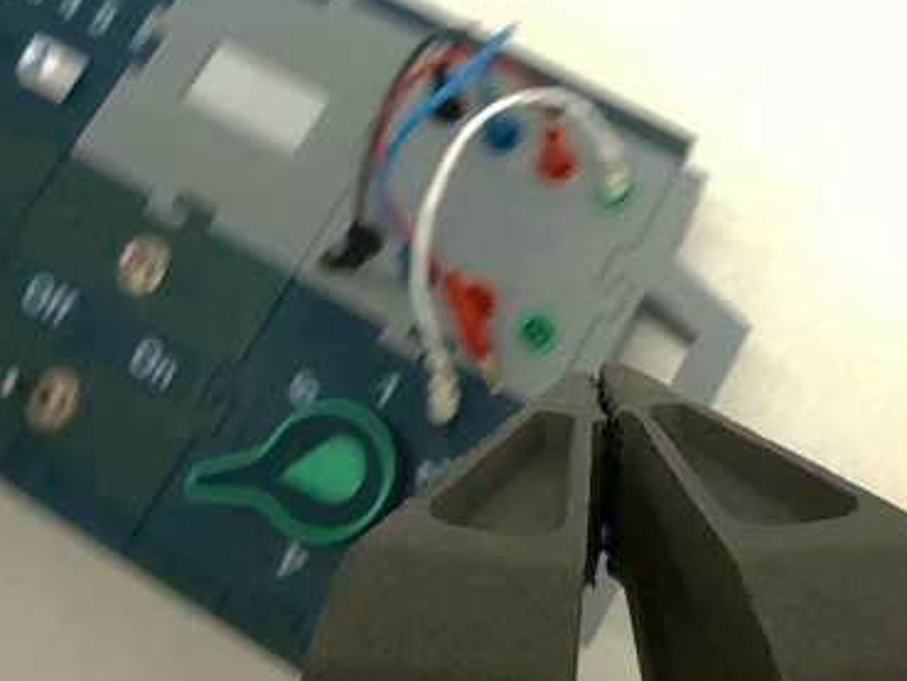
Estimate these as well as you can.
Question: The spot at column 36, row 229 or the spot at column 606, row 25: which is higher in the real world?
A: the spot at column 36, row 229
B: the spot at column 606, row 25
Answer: A

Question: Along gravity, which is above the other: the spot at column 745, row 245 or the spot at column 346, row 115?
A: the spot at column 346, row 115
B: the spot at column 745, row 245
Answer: A

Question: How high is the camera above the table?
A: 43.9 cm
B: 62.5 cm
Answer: A

